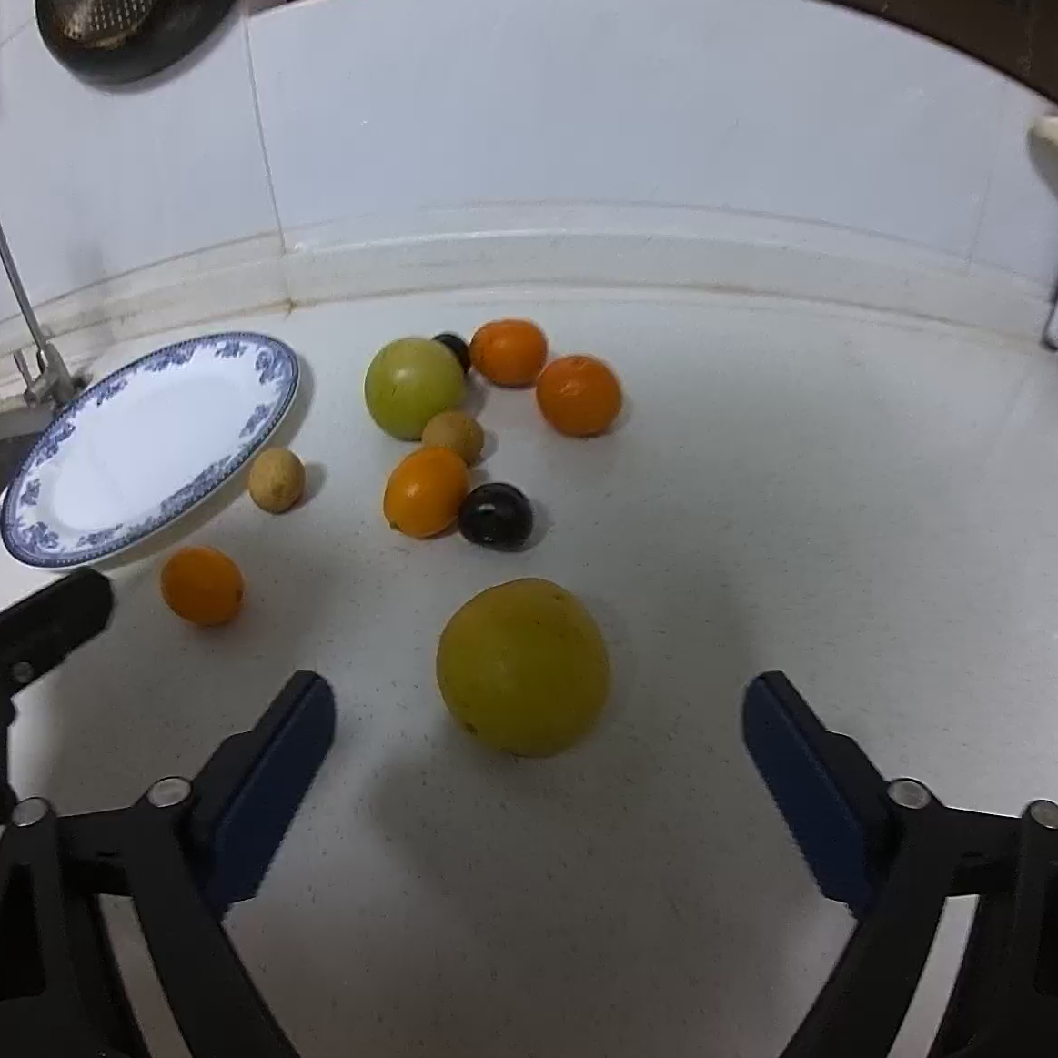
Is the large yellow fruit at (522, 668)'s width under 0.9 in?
Nope

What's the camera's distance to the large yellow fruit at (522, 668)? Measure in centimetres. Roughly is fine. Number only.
14

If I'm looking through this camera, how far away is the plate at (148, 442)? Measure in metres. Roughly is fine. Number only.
0.28

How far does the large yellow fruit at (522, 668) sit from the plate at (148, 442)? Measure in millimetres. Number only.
284

